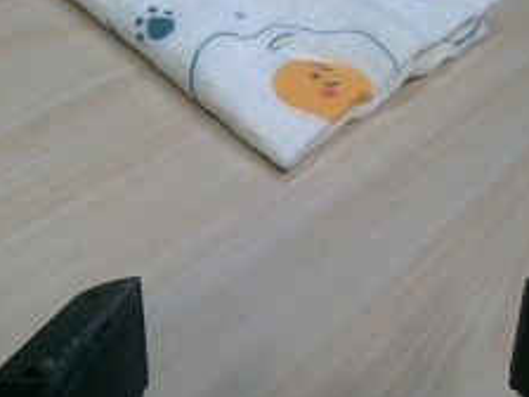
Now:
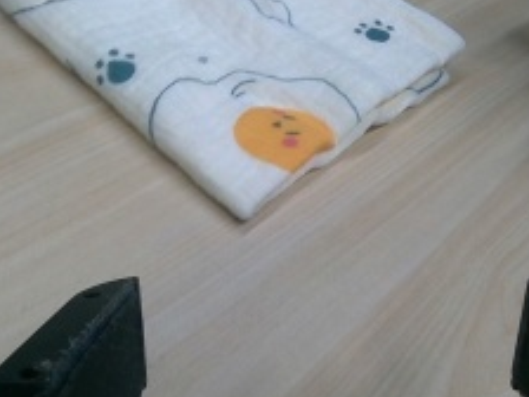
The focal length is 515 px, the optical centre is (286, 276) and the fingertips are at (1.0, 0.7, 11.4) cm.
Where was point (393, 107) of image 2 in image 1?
[430, 59]
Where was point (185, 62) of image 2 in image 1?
[222, 17]
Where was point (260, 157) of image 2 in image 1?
[300, 107]
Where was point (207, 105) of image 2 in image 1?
[245, 59]
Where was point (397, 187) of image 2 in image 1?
[437, 138]
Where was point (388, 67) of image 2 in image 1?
[425, 18]
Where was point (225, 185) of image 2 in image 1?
[266, 135]
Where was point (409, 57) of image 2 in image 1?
[447, 8]
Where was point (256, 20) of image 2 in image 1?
out of view
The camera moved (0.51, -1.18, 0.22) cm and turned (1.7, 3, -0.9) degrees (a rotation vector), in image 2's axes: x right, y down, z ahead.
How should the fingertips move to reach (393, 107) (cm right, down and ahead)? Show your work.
In image 1: (430, 59)
Lens distortion: small
Without the rotation = (430, 59) rotated by (-1.7, -3, 0.9) degrees = (403, 81)
Shift in y = 81 - 107 = -26 px
Pixels from centre = 81 - 276 = -195 px
Depth = (focal length * move down - pixels from centre * move ahead) / shift = (515 * (-1.18) - (-195) * 0.22) / (-26) = (-607.7 - (-42.9)) / (-26) = -564.8 / (-26) = 21.7 cm
Right of the camera = (x - centre x) * depth / focal length = (393 - 286) * 21.7 / 515 = 4.5 cm
Down from the camera = (y - centre y) * depth / focal length = (107 - 276) * 21.7 / 515 = -7.1 cm
From the fingertips = (right, down, depth) - fingertips = (4.5, -7.1, 21.7) - (1.0, 0.7, 11.4) = (3.5, -7.8, 10.3) cm
Is that point where the fingertips would close? no
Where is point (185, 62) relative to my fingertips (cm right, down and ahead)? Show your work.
In image 1: (222, 17)
Lens distortion: small
Without the rotation = (222, 17) rotated by (-1.7, -3, 0.9) degrees = (199, 33)
Shift in y = 33 - 62 = -29 px
Pixels from centre = 33 - 276 = -243 px
Depth = (focal length * move down - pixels from centre * move ahead) / shift = (515 * (-1.18) - (-243) * 0.22) / (-29) = (-607.7 - (-53.46)) / (-29) = -554.24 / (-29) = 19.1 cm
Right of the camera = (x - centre x) * depth / focal length = (185 - 286) * 19.1 / 515 = -3.7 cm
Down from the camera = (y - centre y) * depth / focal length = (62 - 276) * 19.1 / 515 = -7.9 cm
From the fingertips = (right, down, depth) - fingertips = (-3.7, -7.9, 19.1) - (1.0, 0.7, 11.4) = (-4.7, -8.6, 7.7) cm
Is that point where the fingertips would close? no
